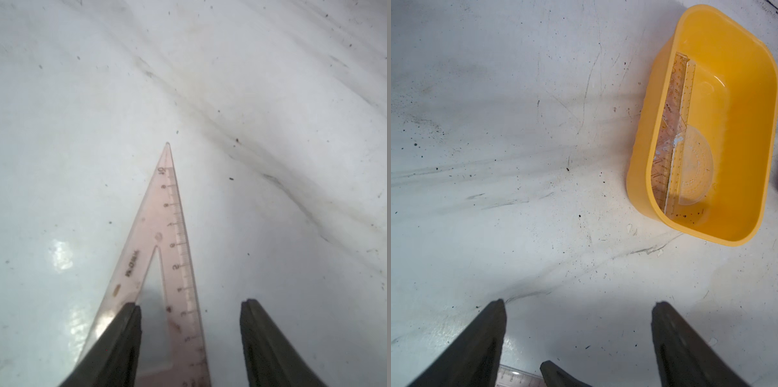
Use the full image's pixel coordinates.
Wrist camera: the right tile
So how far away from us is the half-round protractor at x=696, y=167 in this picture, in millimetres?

309 millimetres

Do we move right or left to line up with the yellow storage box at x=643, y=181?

right

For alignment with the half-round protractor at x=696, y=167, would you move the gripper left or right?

right

